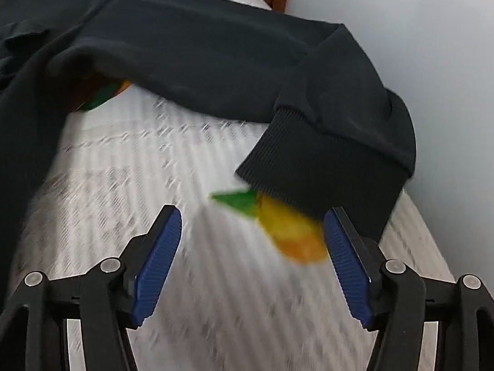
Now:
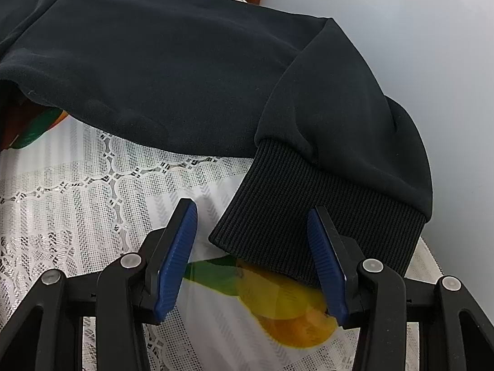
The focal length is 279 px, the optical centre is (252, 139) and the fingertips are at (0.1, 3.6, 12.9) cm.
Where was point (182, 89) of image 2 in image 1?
[220, 72]
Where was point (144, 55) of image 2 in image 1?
[190, 47]
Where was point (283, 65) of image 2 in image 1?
[299, 57]
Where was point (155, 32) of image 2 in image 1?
[198, 31]
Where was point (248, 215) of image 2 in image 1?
[266, 161]
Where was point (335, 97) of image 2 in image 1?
[340, 81]
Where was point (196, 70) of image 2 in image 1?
[231, 59]
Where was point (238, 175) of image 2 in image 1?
[261, 134]
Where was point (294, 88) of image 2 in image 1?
[306, 72]
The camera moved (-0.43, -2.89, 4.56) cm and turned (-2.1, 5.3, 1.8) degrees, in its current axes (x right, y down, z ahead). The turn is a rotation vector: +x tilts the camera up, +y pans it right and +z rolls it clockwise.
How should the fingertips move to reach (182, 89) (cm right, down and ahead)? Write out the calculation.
Match in image 1: (220, 72)
Lens distortion: small
Without the rotation = (220, 72) rotated by (2.1, -5.3, -1.8) degrees = (191, 61)
Disparity in y = 61 - 89 = -28 px
Pixels from centre = 61 - 139 = -78 px
Depth = (focal length * move down - pixels from centre * move ahead) / disparity = (279 * (-2.89) - (-78) * 4.56) / (-28) = (-806.31 - (-355.68)) / (-28) = -450.63 / (-28) = 16.1 cm
Right of the camera ≈ -4.2 cm
Down from the camera ≈ -3.0 cm
Offset = (right, down, depth) - fingertips = (-4.2, -3.0, 16.1) - (0.1, 3.6, 12.9) = (-4.3, -6.6, 3.2) cm
Is that point where the fingertips would close? no
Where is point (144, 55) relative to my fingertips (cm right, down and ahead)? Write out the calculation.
Match in image 1: (190, 47)
Lens distortion: large, but it mostly cancels out here
Without the rotation = (190, 47) rotated by (2.1, -5.3, -1.8) degrees = (158, 35)
Disparity in y = 35 - 55 = -20 px
Pixels from centre = 35 - 139 = -104 px
Depth = (focal length * move down - pixels from centre * move ahead) / disparity = (279 * (-2.89) - (-104) * 4.56) / (-20) = (-806.31 - (-474.24)) / (-20) = -332.07 / (-20) = 16.6 cm
Right of the camera ≈ -7.0 cm
Down from the camera ≈ -5.4 cm
Offset = (right, down, depth) - fingertips = (-7.0, -5.4, 16.6) - (0.1, 3.6, 12.9) = (-7.1, -9.0, 3.7) cm
Is that point where the fingertips would close? no
